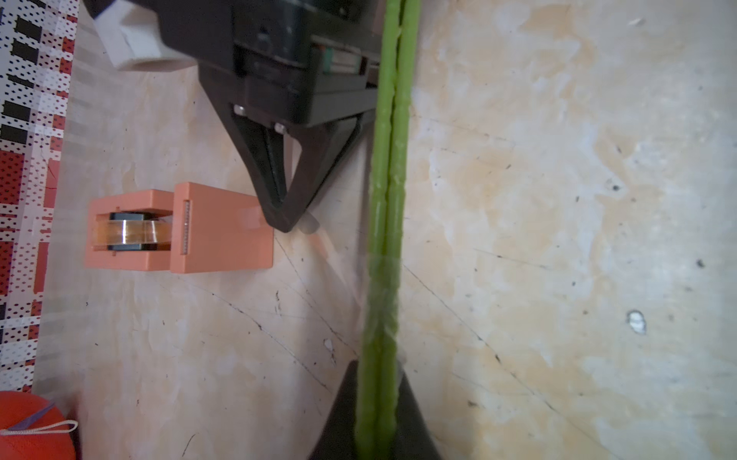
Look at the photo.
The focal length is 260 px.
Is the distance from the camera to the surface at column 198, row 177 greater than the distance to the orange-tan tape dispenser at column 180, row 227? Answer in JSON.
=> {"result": true}
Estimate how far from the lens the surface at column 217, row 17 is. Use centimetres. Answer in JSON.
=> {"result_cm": 7.6}
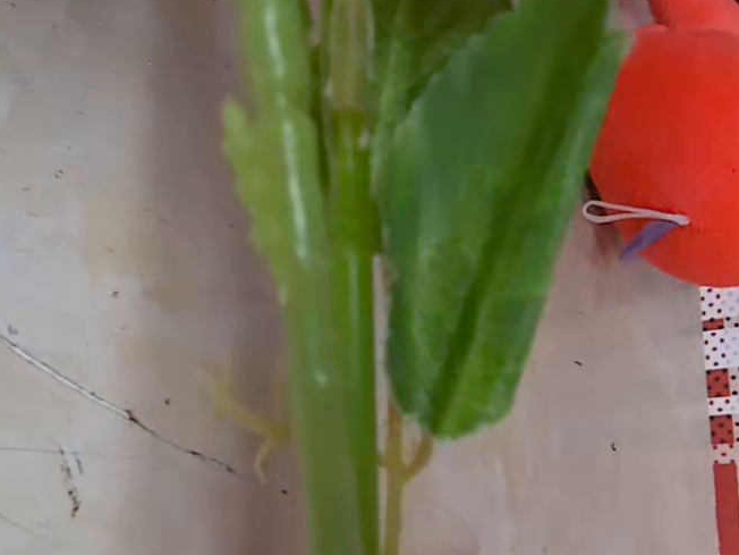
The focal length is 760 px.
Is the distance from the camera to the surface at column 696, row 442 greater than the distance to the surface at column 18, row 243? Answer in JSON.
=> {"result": true}
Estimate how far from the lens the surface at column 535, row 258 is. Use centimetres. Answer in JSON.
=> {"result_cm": 7.9}
